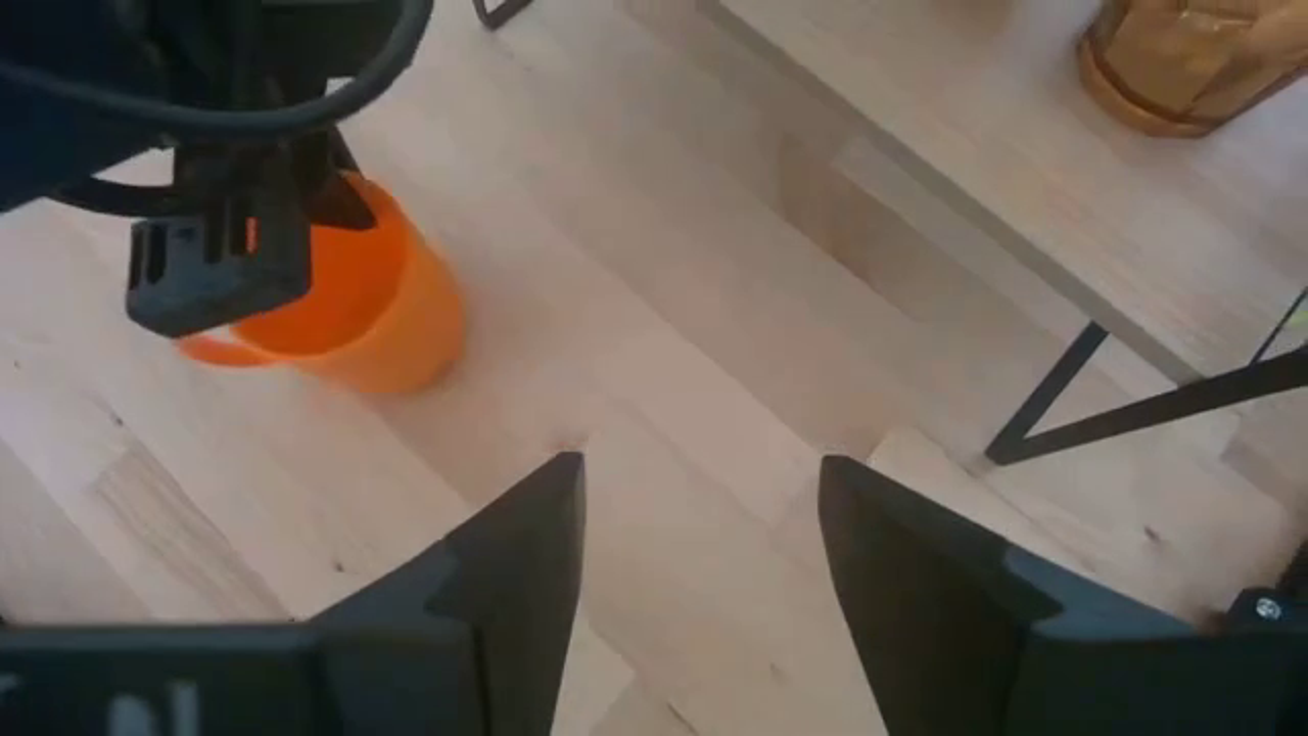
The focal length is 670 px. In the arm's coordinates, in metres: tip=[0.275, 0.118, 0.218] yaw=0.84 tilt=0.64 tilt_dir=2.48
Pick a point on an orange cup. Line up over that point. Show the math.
Orange cup: pixel (405, 336)
Spot straight below the gripper: (695, 527)
Error right in the picture ≈ -0.127 m
Error up in the picture ≈ 0.078 m
Picture right, in the arm's axes = (cos(yaw), sin(yaw)) = (cos(0.84), sin(0.84)) = (0.667, 0.745)
Picture up, in the arm's axes = (-sin(yaw), cos(yaw)) = (-0.745, 0.667)
Move = error right · picture right + error up · picture up = -0.127 · (0.667, 0.745) + 0.078 · (-0.745, 0.667) = (-0.143, -0.043) m
Goal = tip + move = (0.275, 0.118) + (-0.143, -0.043) = (0.132, 0.075) m
Length of the move = √((-0.143)² + (-0.043)²) = 0.149 m
Already lined up (within 0.02 m)? 0.149 ≥ 0.02, so no
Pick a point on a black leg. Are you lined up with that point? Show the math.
Black leg: pixel (1274, 377)
Spot straight below the gripper: (695, 527)
Error right in the picture ≈ 0.171 m
Error up in the picture ≈ 0.037 m
Picture right, in the arm's axes = (cos(yaw), sin(yaw)) = (cos(0.84), sin(0.84)) = (0.667, 0.745)
Picture up, in the arm's axes = (-sin(yaw), cos(yaw)) = (-0.745, 0.667)
Move = error right · picture right + error up · picture up = 0.171 · (0.667, 0.745) + 0.037 · (-0.745, 0.667) = (0.086, 0.152) m
Goal = tip + move = (0.275, 0.118) + (0.086, 0.152) = (0.361, 0.270) m
Length of the move = √(0.086² + 0.152²) = 0.175 m
Lined up (within 0.02 m)? 0.175 ≥ 0.02, so no
